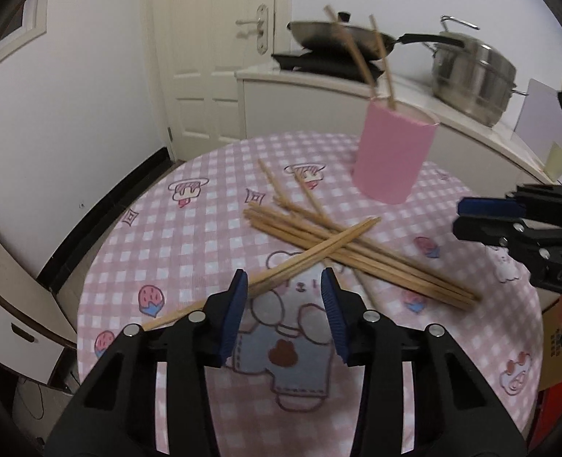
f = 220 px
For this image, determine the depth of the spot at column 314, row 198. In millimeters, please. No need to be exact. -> Maybe 244 millimeters.
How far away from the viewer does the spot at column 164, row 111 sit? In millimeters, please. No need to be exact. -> About 1243 millimeters from the camera.
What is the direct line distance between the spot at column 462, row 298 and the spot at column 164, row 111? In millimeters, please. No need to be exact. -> That's roughly 1700 millimeters.
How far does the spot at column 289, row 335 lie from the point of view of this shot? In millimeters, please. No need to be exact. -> 153 millimeters.
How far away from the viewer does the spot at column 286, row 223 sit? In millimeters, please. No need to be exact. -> It's roughly 221 millimeters from the lens.
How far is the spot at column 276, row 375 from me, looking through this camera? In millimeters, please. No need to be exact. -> Somewhere near 133 millimeters.
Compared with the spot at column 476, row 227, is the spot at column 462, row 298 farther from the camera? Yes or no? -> yes
